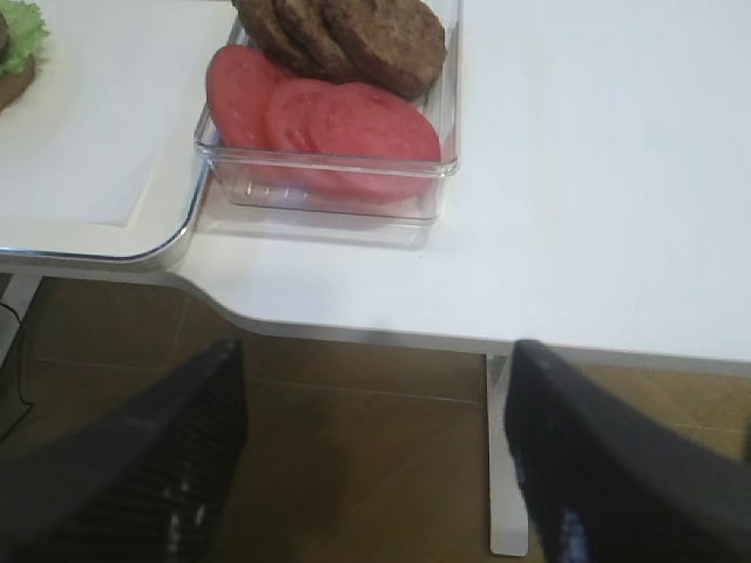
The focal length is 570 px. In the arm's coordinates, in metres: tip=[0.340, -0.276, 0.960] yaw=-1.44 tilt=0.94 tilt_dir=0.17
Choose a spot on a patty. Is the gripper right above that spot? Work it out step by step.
Patty: at (392, 40)
Spot straight below the gripper: (390, 502)
Error right in the image ≈ 0.004 m
Error up in the image ≈ 0.255 m
Image right, in the arm's axes = (cos(yaw), sin(yaw)) = (cos(-1.44), sin(-1.44)) = (0.130, -0.991)
Image up, in the arm's axes = (-sin(yaw), cos(yaw)) = (0.991, 0.130)
Move = error right × image right + error up × image up = 0.004 × (0.130, -0.991) + 0.255 × (0.991, 0.130) = (0.253, 0.029) m
Target = tip + move = (0.340, -0.276) + (0.253, 0.029) = (0.593, -0.247) m
Distance to move = √(0.253² + 0.029²) = 0.255 m
Lined up (within 0.02 m)? 0.255 ≥ 0.02, so no
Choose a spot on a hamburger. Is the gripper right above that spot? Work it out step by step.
Hamburger: at (21, 24)
Spot straight below the gripper: (390, 502)
Error right in the image ≈ -0.234 m
Error up in the image ≈ 0.284 m
Image right, in the arm's axes = (cos(yaw), sin(yaw)) = (cos(-1.44), sin(-1.44)) = (0.130, -0.991)
Image up, in the arm's axes = (-sin(yaw), cos(yaw)) = (0.991, 0.130)
Move = error right × image right + error up × image up = -0.234 × (0.130, -0.991) + 0.284 × (0.991, 0.130) = (0.251, 0.269) m
Target = tip + move = (0.340, -0.276) + (0.251, 0.269) = (0.591, -0.007) m
Distance to move = √(0.251² + 0.269²) = 0.368 m
Lined up (within 0.02 m)? 0.368 ≥ 0.02, so no
